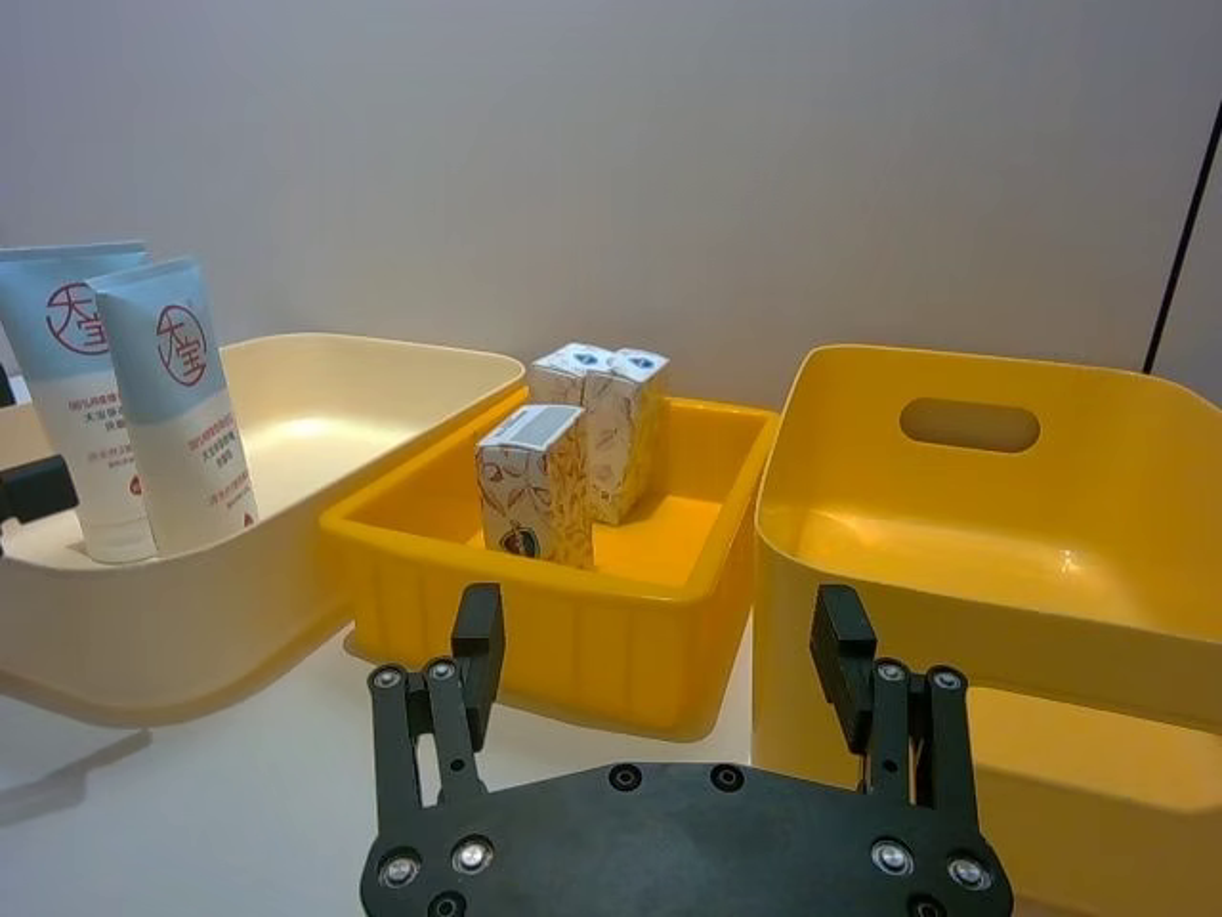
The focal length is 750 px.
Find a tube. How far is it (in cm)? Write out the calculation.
Pixel: (48, 310)
Edge pixels: (71, 246), (80, 525)
Apparent size = sqrt((80 - 71)^2 + (525 - 246)^2) = 279 px
Real size: about 15.3 cm
Depth = focal length * real size / apparent size = 750 * 15.3 / 279 = 41.1 cm
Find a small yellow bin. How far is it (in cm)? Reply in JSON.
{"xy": [621, 644], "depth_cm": 30.1}
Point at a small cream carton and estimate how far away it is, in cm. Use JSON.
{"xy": [531, 459], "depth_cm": 33.2}
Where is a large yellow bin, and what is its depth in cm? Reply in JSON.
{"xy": [1016, 511], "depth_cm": 46.9}
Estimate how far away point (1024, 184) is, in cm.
41.7
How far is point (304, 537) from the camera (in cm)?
34.0
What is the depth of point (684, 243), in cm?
49.7
